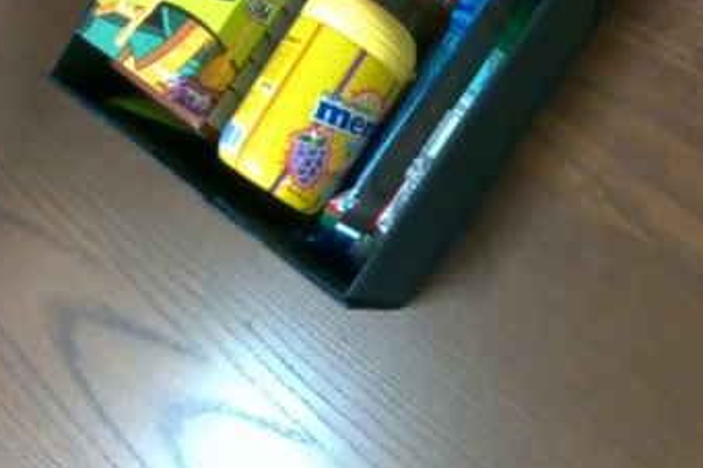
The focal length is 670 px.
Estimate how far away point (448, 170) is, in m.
0.281
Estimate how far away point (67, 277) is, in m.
0.411
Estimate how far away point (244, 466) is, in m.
0.369
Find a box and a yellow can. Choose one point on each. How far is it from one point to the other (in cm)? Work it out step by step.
Box: pixel (425, 234), depth ≈ 30.6 cm
Yellow can: pixel (339, 73), depth ≈ 28.3 cm
Offset across the image ≈ 7.6 cm
Depth offset = 30.6 − 28.3 = 2.3 cm
Total distance = √(offset across the image² + depth offset²) = √(7.6² + 2.3²) = 7.9 cm
